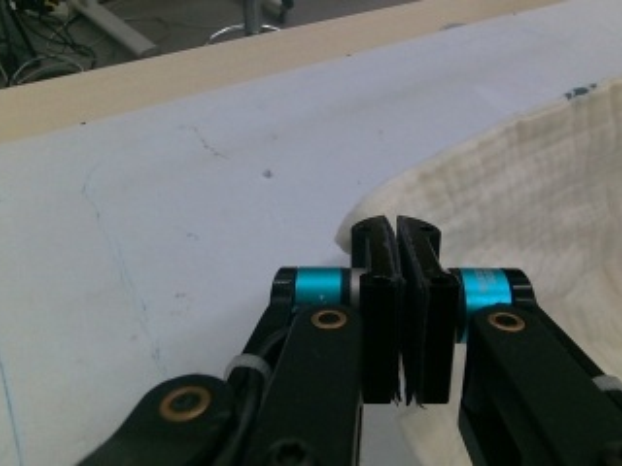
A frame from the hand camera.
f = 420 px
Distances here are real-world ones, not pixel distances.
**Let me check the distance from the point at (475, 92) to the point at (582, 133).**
16.1 cm

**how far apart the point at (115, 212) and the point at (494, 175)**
19.1 cm

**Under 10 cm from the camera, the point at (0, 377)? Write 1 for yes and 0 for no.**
0

